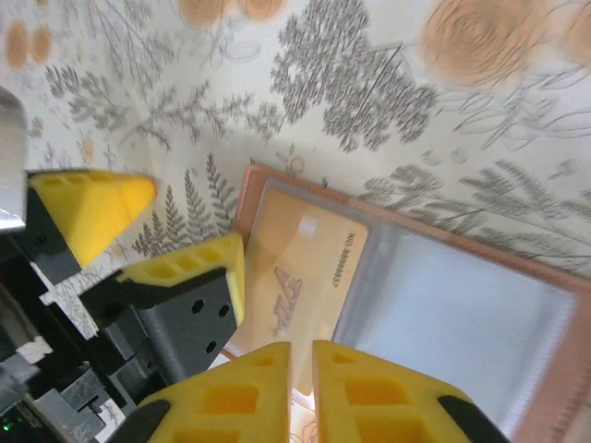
How far does point (572, 234) lie from the point of view of this shot? [cm]
~12.3cm
How far does point (429, 352) lie from the point of view of this shot? [cm]
~14.7cm
How far does point (577, 318) lie from the point of view of this shot? [cm]
~12.3cm
How far does point (384, 129) lie from the point of view of this shot? [cm]
~15.3cm
How far does point (338, 142) lie from the point of view of this shot? [cm]
~16.4cm
How far does point (66, 194) lie from the point of view of this shot? [cm]
~18.6cm
